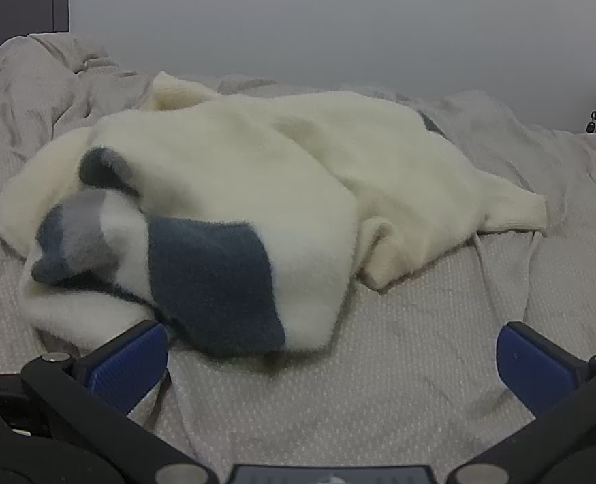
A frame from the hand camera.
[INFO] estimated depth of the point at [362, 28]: 50.8 inches
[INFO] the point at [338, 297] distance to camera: 15.8 inches
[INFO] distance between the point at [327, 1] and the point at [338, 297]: 44.1 inches
